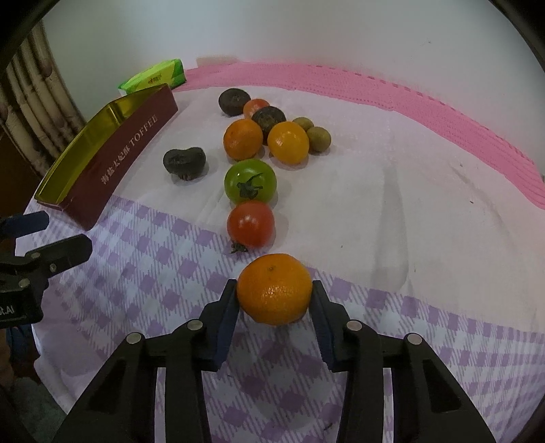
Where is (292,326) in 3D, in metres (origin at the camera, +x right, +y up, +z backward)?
(0.012, -0.059, -0.119)

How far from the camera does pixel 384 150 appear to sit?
0.614ft

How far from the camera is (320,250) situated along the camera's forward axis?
0.465 feet

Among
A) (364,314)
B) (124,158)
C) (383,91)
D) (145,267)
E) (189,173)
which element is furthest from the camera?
(383,91)

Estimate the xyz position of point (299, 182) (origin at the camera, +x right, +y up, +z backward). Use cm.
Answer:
(2.2, 4.0, -17.2)

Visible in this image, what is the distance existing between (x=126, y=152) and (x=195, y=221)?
152 millimetres

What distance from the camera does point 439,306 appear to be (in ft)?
0.360

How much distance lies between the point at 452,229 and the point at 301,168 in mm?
151

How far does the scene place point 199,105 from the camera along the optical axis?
26.5cm

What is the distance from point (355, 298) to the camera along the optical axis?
0.404 feet

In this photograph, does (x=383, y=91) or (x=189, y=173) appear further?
(x=383, y=91)

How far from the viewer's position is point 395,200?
0.156 meters

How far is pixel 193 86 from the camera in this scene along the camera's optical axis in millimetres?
322

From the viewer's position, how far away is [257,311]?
0.323 ft

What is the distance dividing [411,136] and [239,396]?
30.6 centimetres

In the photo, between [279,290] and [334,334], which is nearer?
[334,334]

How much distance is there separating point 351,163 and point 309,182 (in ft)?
0.159

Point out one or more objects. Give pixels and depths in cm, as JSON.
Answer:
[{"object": "red tomato", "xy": [251, 223], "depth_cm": 12.6}, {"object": "green tomato", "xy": [250, 180], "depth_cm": 13.6}, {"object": "pink mat", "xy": [408, 91], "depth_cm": 26.7}]
